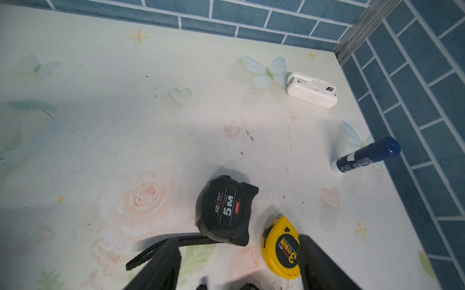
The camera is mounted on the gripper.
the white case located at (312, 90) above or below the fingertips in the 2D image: above
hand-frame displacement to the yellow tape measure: 2 inches to the right / 4 inches down / 3 inches forward
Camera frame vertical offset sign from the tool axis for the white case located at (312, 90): up
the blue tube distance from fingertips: 10 inches
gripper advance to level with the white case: 11 inches
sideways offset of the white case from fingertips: 6 inches to the right
